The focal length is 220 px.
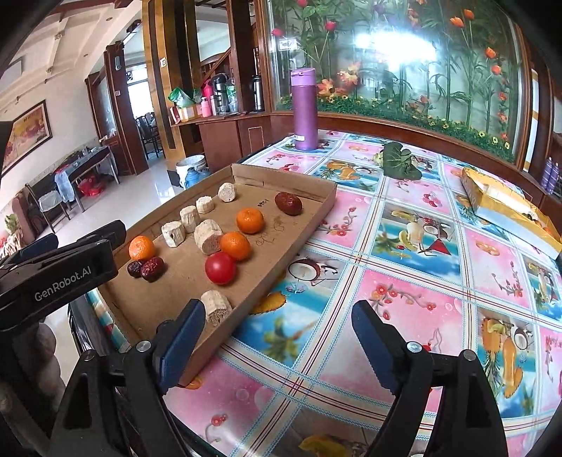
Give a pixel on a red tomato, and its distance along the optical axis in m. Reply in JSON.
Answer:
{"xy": [220, 268], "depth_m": 0.194}

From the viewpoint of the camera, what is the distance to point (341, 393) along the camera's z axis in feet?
0.408

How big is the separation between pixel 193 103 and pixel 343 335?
2101 mm

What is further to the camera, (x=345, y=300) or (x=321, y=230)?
(x=321, y=230)

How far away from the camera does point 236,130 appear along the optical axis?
4.516 ft

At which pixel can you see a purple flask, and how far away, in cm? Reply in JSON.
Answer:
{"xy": [306, 110], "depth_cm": 45.2}

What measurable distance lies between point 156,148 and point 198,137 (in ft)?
7.863

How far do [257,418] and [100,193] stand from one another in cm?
401.6

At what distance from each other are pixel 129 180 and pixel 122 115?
1.119 meters

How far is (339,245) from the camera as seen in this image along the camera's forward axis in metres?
0.244

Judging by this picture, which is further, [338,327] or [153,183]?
[153,183]

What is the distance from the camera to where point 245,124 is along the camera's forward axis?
1365 mm

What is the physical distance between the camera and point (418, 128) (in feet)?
3.039

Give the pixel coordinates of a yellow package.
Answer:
(499, 200)

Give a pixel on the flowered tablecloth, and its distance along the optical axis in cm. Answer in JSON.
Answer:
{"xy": [422, 246], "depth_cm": 22.9}

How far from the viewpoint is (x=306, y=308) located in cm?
18.5

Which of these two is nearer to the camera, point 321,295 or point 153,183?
point 321,295

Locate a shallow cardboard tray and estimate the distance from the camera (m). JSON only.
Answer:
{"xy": [309, 225], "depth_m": 0.228}

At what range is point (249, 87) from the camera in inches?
52.53

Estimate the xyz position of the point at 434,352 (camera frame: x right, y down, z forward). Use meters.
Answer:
(0.136, 0.094, 0.132)

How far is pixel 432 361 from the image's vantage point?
0.185 ft

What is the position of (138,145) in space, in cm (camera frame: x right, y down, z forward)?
(-235.3, -164.2, 282.7)
